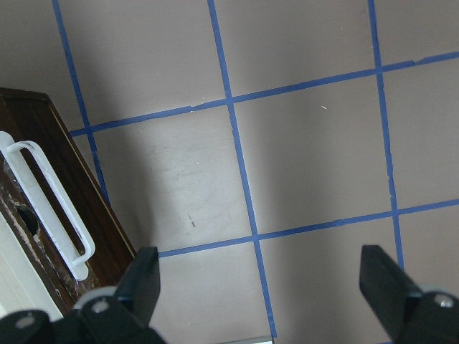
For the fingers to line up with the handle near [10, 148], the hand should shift 27.9 cm left.
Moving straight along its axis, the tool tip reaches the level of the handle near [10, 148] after 23.3 cm.
